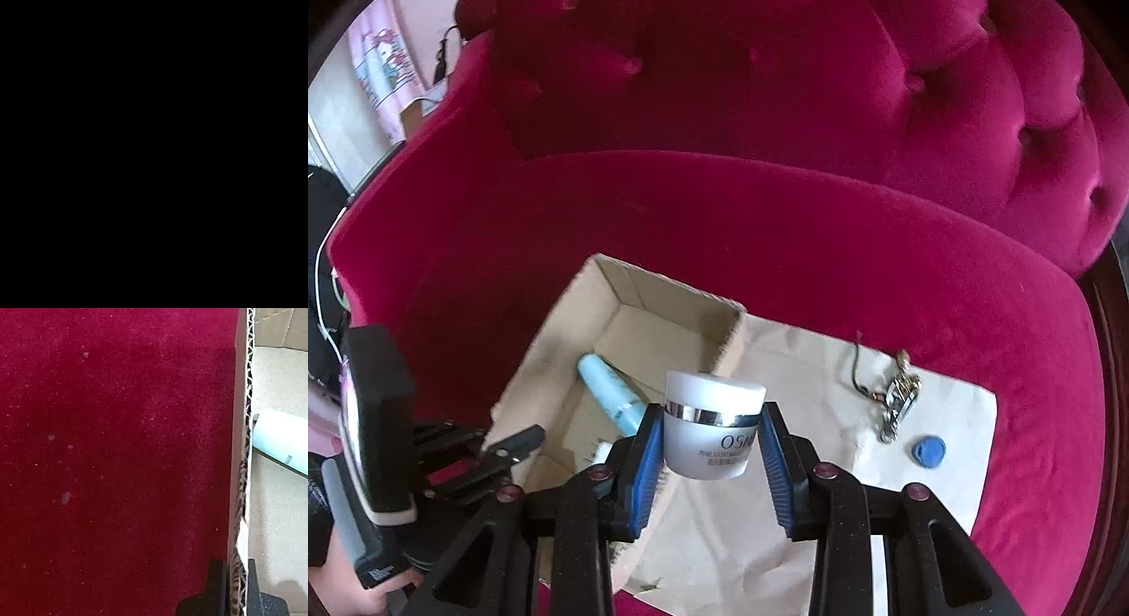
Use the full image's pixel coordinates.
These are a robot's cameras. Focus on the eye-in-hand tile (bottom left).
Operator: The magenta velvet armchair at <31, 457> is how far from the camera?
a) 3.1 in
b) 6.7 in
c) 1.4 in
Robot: b
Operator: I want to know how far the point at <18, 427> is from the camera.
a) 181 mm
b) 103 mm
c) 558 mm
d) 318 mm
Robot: a
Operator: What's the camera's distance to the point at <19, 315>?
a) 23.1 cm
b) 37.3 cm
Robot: a
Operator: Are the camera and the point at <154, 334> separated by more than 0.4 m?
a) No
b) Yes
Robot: a
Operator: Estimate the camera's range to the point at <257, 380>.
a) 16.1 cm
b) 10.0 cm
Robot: a
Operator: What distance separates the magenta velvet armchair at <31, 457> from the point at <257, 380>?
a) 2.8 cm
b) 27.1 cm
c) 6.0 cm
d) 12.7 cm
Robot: d
